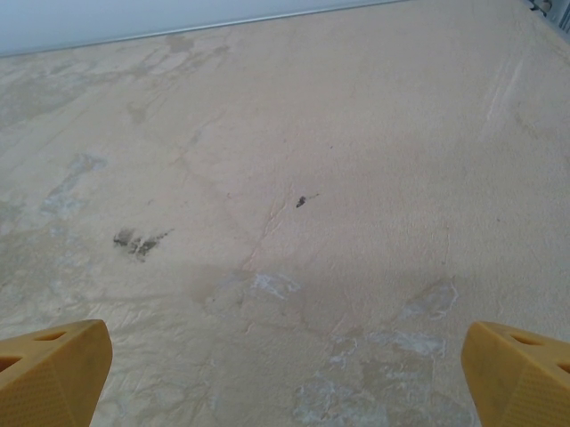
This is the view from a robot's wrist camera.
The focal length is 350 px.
From the camera, how far is the spot at pixel (460, 206) in m? Digits only.
0.191
From the camera, how far is the spot at pixel (357, 390) in m? Digits only.
0.141
From the camera, how far is the spot at pixel (418, 342) in m? Digits only.
0.150
From the camera, how far is the spot at pixel (13, 123) in m? Digits only.
0.289
